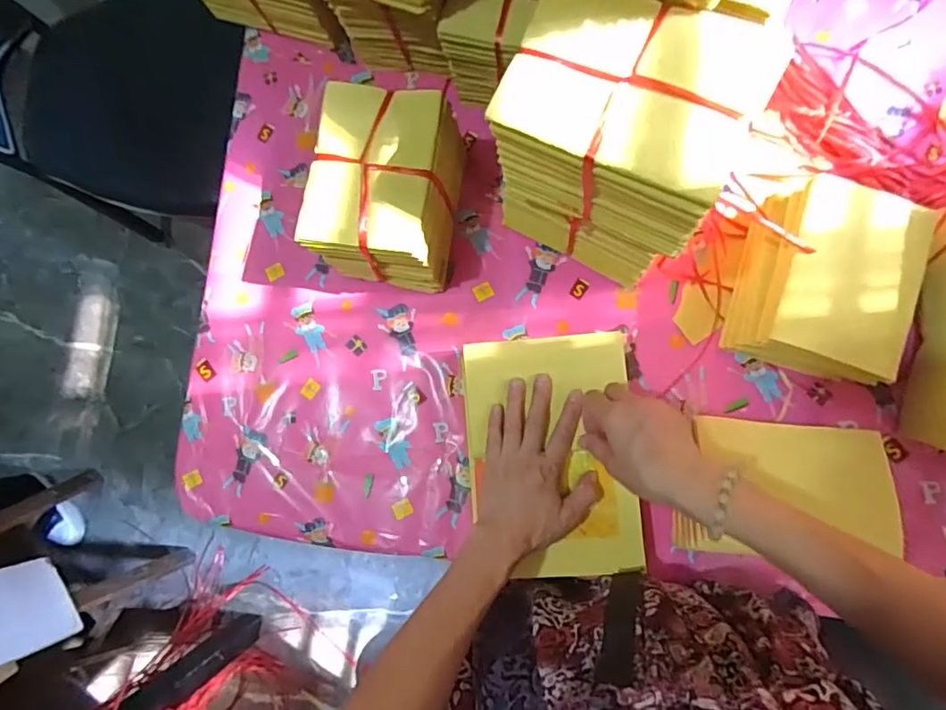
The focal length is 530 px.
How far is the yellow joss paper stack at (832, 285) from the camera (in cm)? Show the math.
Endpoints: (856, 183), (803, 373)
Actual size ≈ 19.2 cm
Size in pixels = sqrt((856 - 803)^2 + (373 - 183)^2) = 197 px
Distance from the camera = focal length * actual size / size in pixels = 530 * 19.2 / 197 = 51.7 cm
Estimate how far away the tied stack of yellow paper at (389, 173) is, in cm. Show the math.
Endpoints: (398, 89), (366, 280)
Actual size ≈ 20.4 cm
Size in pixels = sqrt((398 - 366)^2 + (280 - 89)^2) = 194 px
Distance from the camera = focal length * actual size / size in pixels = 530 * 20.4 / 194 = 55.7 cm
